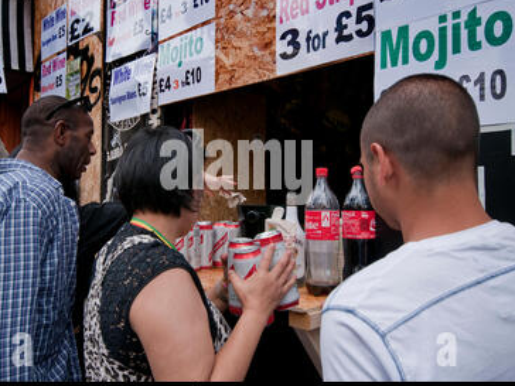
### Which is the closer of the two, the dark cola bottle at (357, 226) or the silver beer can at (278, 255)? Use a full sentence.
Comparing how far the dark cola bottle at (357, 226) and the silver beer can at (278, 255) are from the camera, the nearer is the silver beer can.

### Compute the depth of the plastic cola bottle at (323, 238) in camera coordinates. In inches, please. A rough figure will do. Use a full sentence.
From where the picture was taken, the plastic cola bottle at (323, 238) is about 57 inches away.

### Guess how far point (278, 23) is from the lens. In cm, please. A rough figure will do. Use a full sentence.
In this image, the depth of point (278, 23) is roughly 190 centimeters.

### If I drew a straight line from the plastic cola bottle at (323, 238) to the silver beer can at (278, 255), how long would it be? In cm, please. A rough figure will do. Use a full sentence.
The real-world distance between the plastic cola bottle at (323, 238) and the silver beer can at (278, 255) is approximately 30 centimeters.

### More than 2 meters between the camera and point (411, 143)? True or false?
False

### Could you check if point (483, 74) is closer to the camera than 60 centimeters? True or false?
False

